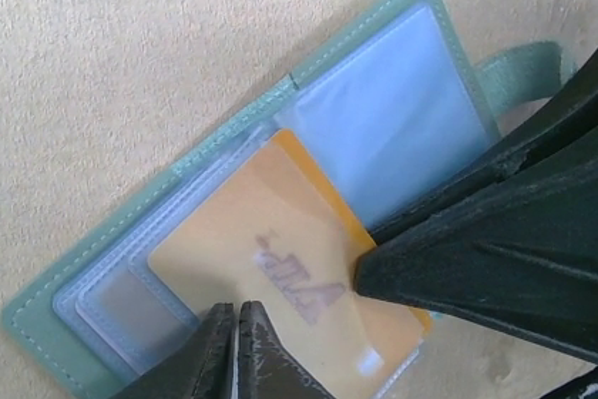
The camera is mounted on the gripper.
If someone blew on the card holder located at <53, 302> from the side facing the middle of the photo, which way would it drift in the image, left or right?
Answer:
left
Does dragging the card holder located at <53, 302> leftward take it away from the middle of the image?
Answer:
yes
